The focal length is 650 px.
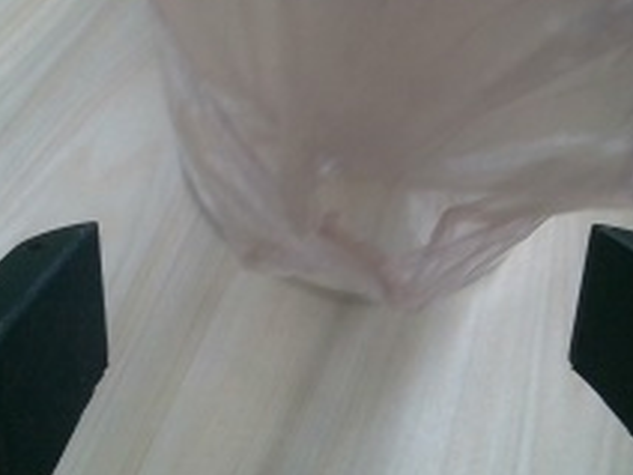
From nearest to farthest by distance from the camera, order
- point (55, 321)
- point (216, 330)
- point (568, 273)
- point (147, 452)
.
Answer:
point (55, 321) < point (147, 452) < point (216, 330) < point (568, 273)

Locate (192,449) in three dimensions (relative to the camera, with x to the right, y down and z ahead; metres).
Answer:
(-0.036, 0.062, 0.189)

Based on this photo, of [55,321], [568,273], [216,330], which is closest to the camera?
[55,321]

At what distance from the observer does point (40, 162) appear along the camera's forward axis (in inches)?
9.00

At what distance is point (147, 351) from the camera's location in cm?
20.1

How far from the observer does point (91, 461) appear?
18.3 centimetres

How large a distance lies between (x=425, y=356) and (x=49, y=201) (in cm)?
13.9

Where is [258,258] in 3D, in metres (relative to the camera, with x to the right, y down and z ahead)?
(-0.020, 0.007, 0.218)

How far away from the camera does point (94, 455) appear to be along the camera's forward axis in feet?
0.604

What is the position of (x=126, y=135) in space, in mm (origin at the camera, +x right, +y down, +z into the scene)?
(-72, -38, 240)

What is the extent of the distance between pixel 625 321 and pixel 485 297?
13.8 cm

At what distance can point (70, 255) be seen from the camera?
83 millimetres

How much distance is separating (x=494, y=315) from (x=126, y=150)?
0.144 metres

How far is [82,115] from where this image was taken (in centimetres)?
24.1

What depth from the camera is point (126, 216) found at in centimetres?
22.3

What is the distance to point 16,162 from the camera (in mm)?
227

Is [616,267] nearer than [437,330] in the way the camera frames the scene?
Yes

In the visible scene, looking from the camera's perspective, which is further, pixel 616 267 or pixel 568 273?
pixel 568 273

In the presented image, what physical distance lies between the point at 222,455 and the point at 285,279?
6.1cm

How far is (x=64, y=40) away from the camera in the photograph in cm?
25.8

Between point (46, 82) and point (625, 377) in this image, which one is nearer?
point (625, 377)
